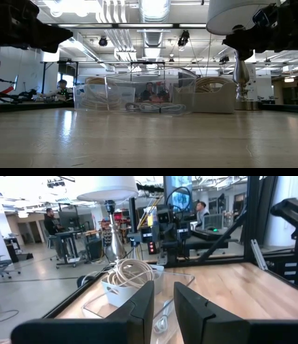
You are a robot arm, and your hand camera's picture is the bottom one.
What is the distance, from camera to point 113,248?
0.691m

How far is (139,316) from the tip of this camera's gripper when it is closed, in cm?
5.1

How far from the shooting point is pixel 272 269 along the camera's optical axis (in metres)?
0.783

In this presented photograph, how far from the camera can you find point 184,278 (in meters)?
0.605

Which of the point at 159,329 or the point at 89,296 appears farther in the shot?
the point at 89,296

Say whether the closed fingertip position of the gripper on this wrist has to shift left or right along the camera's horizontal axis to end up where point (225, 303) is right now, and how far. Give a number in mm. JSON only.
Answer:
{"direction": "right", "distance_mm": 203}

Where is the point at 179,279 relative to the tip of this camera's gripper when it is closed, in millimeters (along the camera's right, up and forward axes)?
(108, -51, 492)

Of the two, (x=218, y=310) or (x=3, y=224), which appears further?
(x=3, y=224)

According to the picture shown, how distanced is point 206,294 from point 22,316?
260.8cm

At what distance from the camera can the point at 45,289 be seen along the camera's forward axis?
2.892 meters

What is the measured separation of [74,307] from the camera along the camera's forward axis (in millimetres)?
508

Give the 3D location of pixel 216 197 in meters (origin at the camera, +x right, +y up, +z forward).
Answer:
(1.750, 1.686, 3.946)

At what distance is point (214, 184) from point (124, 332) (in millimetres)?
4674

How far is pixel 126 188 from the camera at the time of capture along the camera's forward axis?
0.631 metres

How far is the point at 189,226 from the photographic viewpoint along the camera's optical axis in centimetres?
55.2

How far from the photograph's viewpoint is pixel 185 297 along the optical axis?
79 millimetres

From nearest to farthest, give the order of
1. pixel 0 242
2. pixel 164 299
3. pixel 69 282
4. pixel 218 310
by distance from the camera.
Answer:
pixel 218 310, pixel 164 299, pixel 69 282, pixel 0 242

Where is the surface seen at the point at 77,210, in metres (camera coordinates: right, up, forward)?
(-2.206, 1.542, 4.537)

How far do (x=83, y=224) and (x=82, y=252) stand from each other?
2.804 feet

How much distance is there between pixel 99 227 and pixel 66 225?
36.54 inches

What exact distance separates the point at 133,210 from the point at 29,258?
225.93 inches

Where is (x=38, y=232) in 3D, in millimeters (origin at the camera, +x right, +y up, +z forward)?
(-3886, 1012, 5200)

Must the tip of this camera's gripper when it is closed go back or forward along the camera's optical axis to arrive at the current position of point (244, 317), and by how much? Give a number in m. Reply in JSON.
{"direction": "forward", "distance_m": 0.249}

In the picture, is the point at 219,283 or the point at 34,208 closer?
the point at 219,283

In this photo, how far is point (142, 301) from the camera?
74 mm

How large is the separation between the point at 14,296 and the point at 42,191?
3.496 metres

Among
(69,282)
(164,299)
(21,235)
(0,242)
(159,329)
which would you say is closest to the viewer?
(159,329)
